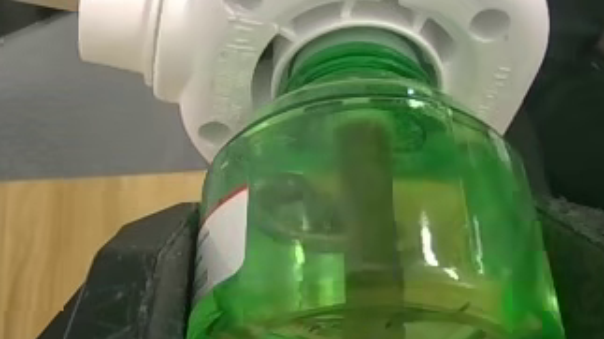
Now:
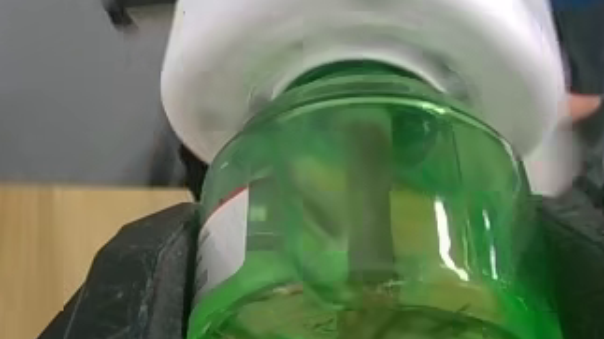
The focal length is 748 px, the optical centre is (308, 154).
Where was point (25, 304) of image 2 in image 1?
hidden
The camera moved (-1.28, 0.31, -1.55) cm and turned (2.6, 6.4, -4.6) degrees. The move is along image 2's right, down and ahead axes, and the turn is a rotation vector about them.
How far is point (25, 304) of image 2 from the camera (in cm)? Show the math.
Same point in image 1: hidden, so can't triangulate
Depth ≈ 43.4 cm
